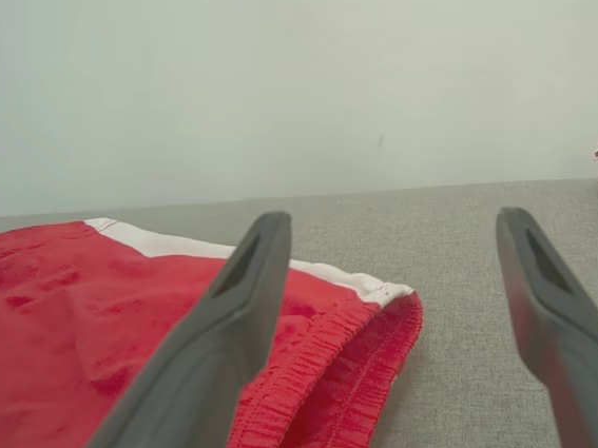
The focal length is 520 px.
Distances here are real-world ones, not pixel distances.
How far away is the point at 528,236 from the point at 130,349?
0.819 ft

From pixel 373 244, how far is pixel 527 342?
29.4 centimetres

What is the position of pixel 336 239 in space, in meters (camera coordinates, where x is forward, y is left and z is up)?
(0.395, -0.029, -0.012)

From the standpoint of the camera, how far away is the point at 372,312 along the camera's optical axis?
22.0 centimetres

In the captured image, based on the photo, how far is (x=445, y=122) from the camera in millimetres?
594

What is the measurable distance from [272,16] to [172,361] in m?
0.583

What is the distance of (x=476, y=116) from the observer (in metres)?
0.580

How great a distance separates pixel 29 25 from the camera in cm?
69.8

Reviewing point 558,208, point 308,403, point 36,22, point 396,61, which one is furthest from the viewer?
point 36,22

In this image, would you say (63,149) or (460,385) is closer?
(460,385)

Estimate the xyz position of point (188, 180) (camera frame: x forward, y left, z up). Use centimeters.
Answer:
(73.1, 14.3, 5.8)

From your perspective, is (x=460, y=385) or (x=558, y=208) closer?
(x=460, y=385)

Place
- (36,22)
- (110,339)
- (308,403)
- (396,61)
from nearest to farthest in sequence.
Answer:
(308,403) < (110,339) < (396,61) < (36,22)

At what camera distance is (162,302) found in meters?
0.313

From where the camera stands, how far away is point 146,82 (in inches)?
27.00

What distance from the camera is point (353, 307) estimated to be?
225mm

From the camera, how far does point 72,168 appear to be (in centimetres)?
77.4

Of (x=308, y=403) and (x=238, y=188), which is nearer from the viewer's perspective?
(x=308, y=403)

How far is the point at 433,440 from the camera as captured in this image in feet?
0.727

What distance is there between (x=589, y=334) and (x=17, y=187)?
2.830 feet

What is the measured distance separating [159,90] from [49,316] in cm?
40.6

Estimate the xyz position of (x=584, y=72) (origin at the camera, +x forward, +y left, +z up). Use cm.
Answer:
(52.1, -31.5, 17.1)

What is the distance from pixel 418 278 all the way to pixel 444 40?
34.6cm
